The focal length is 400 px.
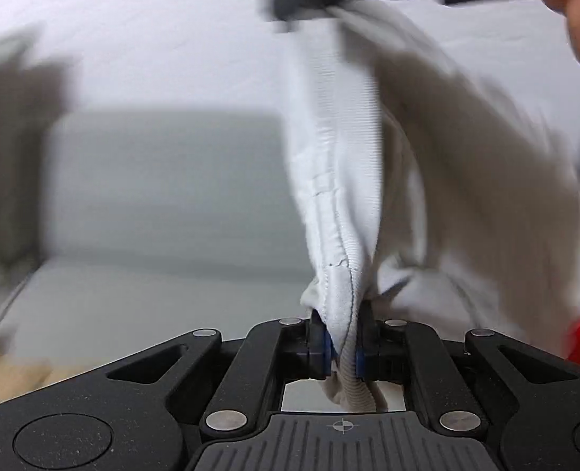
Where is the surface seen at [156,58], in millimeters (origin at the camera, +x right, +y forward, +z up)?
(-276, 705, 344)

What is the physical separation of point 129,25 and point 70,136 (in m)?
0.246

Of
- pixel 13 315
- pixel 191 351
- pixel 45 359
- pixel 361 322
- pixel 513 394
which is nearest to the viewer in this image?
pixel 513 394

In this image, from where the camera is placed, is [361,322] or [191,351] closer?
[191,351]

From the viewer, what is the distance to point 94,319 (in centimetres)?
56.2

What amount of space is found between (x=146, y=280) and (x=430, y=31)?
69.6cm

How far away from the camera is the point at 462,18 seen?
2.071ft

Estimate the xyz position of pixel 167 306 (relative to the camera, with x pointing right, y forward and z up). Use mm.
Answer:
(-198, 608, -113)

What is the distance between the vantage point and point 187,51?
27.42 inches

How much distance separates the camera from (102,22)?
661mm

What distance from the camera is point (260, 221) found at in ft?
2.290

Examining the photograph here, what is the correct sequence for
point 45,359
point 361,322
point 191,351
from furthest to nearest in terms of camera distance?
1. point 45,359
2. point 361,322
3. point 191,351

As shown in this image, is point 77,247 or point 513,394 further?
point 77,247

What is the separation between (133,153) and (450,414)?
0.726 metres

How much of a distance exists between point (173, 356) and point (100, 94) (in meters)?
0.826

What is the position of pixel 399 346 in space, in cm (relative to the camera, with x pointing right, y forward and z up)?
(2.7, 9.6, -2.9)

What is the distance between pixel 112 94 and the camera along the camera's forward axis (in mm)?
745

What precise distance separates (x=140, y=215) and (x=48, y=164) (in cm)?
24.3

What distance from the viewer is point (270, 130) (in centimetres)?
67.3

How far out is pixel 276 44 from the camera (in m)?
0.685

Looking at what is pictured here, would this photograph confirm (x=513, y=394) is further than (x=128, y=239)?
No

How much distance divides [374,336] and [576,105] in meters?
0.927

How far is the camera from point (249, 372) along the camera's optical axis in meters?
0.079
